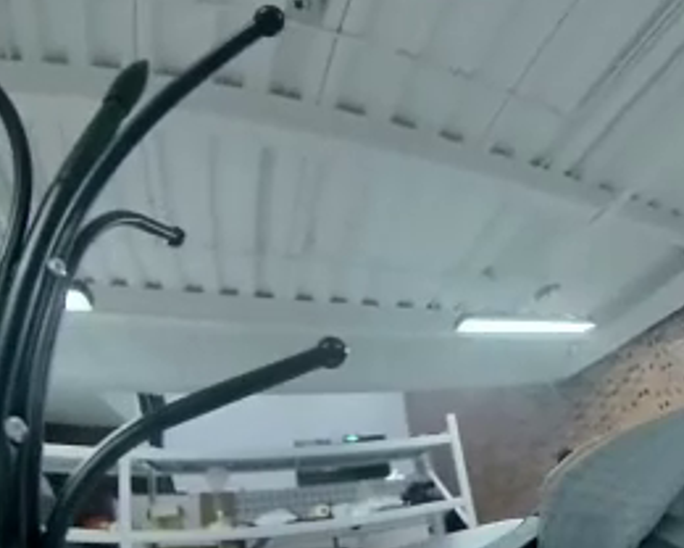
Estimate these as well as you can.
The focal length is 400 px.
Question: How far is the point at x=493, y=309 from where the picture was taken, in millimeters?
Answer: Approx. 3158 mm

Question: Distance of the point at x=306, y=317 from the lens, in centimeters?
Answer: Approx. 298.5 cm

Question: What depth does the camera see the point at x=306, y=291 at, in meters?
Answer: Approx. 2.933 m

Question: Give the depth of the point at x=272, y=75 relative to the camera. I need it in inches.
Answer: Approx. 63.7 in

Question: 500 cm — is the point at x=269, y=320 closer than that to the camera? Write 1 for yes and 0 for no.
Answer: 1

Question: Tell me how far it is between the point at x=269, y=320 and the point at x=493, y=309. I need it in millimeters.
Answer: Approx. 1730 mm

